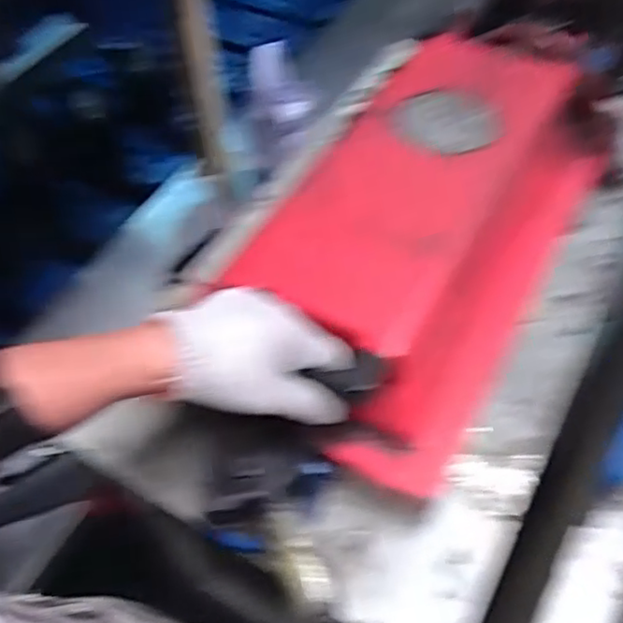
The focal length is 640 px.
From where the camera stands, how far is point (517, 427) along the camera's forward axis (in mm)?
580

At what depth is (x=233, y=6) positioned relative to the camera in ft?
4.35

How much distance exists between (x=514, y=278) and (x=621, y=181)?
26.6 centimetres

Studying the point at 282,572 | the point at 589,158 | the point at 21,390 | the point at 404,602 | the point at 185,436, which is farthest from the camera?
the point at 589,158

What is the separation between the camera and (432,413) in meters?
0.53

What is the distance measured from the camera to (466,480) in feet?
1.80

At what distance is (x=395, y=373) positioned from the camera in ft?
1.59

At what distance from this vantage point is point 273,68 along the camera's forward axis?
1.14 m

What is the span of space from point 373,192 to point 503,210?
12.8cm

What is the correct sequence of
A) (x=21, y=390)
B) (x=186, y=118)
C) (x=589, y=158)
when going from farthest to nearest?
(x=186, y=118), (x=589, y=158), (x=21, y=390)

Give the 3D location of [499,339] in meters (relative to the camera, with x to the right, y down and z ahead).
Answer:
(0.173, 0.025, 0.593)

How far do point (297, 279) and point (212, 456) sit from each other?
0.18 m

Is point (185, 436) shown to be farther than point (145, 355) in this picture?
Yes

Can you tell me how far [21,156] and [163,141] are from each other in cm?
22.7

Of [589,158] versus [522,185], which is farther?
[589,158]

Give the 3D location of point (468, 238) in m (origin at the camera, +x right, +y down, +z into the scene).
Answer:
(0.135, -0.063, 0.554)

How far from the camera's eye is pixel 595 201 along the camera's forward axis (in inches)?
28.81

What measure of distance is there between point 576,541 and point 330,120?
1.839 feet

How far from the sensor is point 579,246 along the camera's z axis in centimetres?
69.5

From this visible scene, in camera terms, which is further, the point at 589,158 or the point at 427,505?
the point at 589,158

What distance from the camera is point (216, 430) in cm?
57.8

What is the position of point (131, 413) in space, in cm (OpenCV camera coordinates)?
(-16.2, 9.2, 57.9)

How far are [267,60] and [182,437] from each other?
0.79 metres
